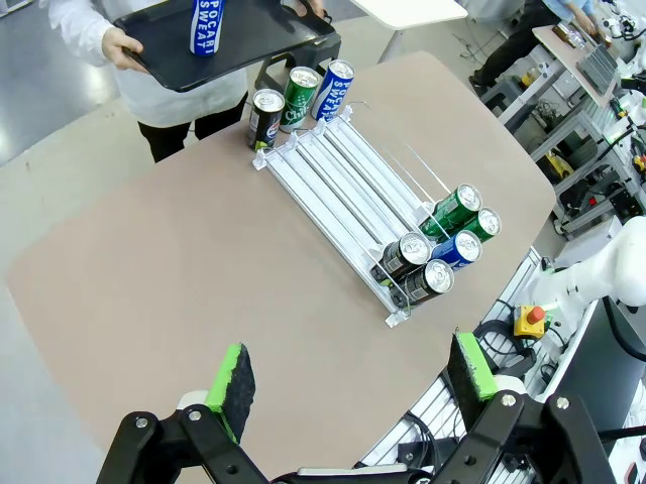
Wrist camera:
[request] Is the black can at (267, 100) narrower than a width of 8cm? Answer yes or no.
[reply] yes
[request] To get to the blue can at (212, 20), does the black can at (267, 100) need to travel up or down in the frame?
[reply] up
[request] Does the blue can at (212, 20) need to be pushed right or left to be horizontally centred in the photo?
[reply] right
